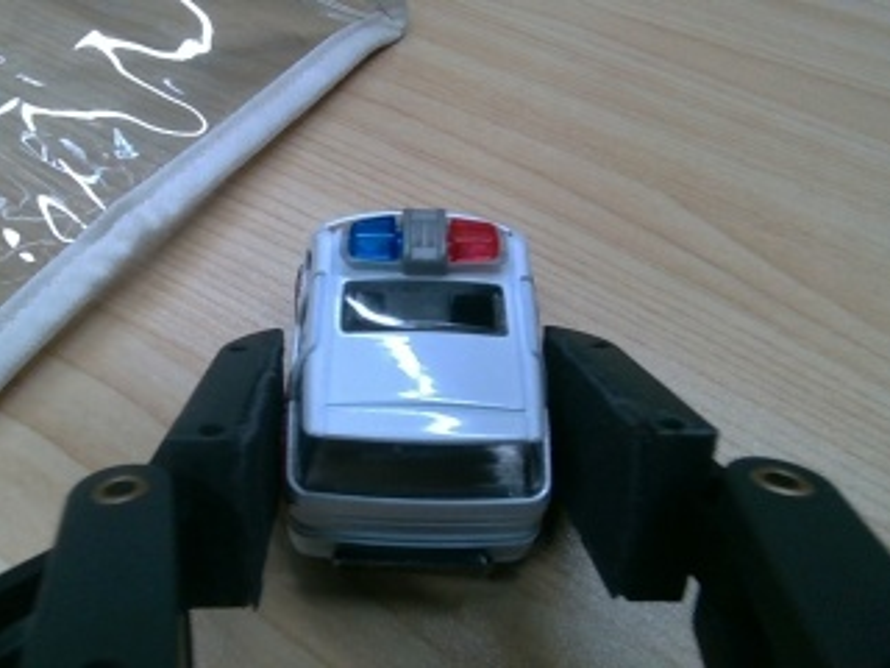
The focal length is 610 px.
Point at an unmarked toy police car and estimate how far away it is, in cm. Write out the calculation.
Position in the image: (415, 404)
Opposite edges: (287, 388), (543, 388)
Size in pixels = 543 - 287 = 256 px
True size ≈ 3.4 cm
Depth = focal length × true size / size in pixels = 610 × 3.4 / 256 = 8.1 cm
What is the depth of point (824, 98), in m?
0.158
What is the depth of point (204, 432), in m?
0.070
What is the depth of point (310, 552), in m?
0.089
